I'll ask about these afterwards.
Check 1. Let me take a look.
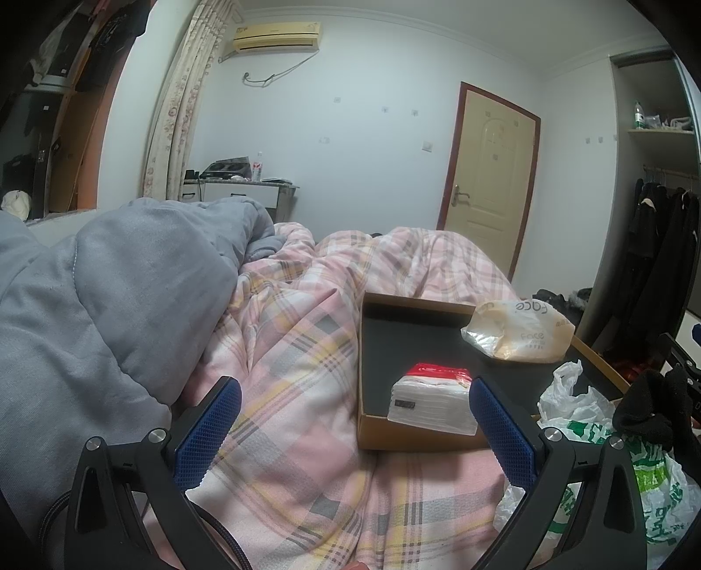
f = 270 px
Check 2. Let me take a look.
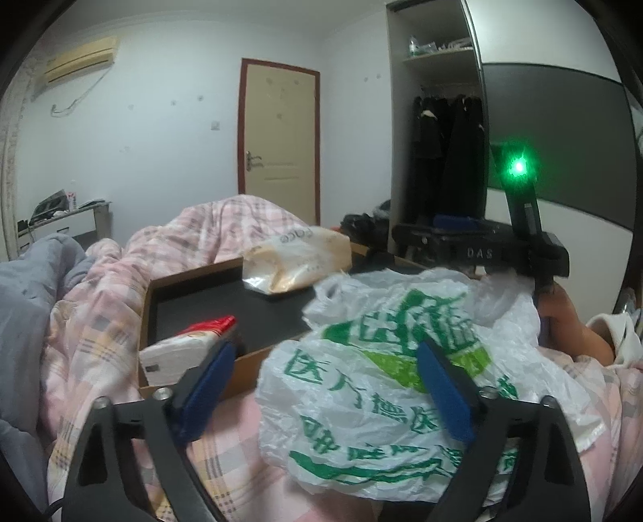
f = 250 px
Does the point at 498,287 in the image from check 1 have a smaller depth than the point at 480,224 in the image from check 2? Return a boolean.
false
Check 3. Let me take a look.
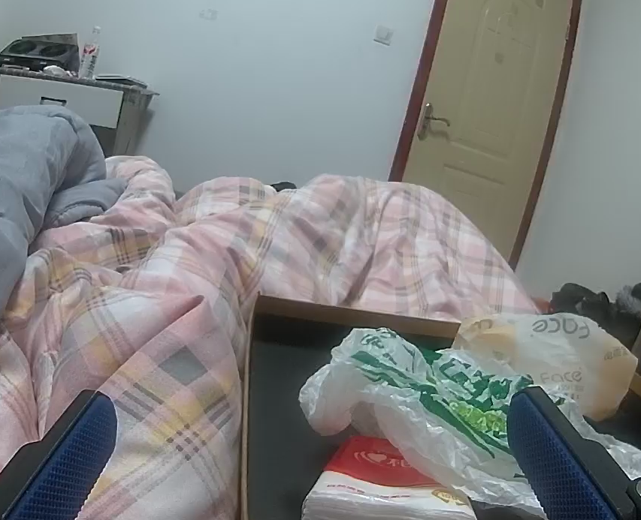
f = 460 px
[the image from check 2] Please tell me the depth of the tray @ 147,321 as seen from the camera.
about 8.3 in
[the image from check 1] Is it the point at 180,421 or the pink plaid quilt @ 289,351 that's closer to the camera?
the point at 180,421
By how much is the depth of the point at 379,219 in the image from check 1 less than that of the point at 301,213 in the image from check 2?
16.5 in
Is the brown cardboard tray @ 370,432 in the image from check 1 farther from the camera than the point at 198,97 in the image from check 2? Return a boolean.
false
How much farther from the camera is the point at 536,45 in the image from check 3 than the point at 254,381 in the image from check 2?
78.3 in
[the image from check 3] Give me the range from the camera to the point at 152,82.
about 76.0 in
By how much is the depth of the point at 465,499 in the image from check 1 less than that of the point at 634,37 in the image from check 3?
64.4 in
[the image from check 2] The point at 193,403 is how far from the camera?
about 2.6 in
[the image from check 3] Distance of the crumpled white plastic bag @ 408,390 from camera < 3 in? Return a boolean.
false
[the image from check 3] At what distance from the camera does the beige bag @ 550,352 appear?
about 11.6 in
